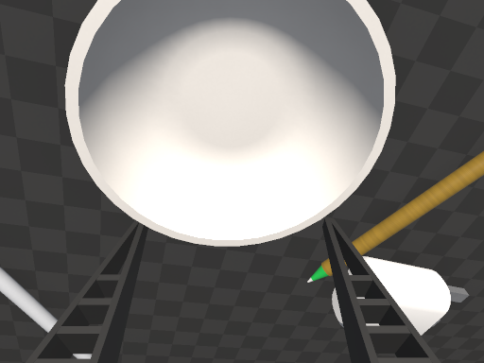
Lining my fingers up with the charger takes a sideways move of 79 millimeters to the right.
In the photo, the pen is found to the right of the gripper.
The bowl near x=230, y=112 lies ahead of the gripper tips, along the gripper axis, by 11 millimeters.
